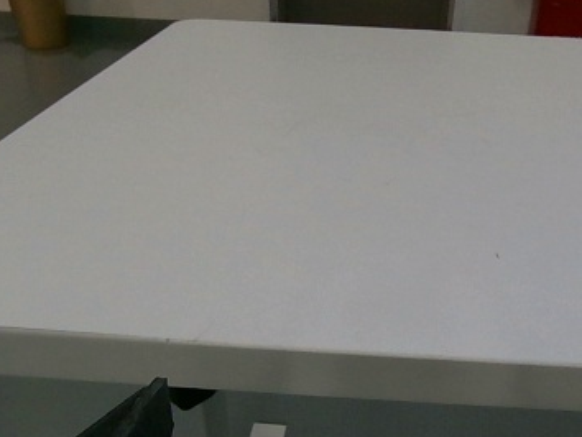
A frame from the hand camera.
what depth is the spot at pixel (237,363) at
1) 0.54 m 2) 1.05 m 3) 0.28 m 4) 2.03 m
3
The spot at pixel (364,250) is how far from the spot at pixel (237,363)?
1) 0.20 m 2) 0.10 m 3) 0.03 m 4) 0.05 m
2
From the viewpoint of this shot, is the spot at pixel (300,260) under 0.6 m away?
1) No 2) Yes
2
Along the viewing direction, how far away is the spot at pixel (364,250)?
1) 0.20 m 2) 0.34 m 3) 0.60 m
2
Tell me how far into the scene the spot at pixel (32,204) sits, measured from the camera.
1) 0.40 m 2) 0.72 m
1
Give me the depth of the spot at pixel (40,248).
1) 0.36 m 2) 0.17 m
1
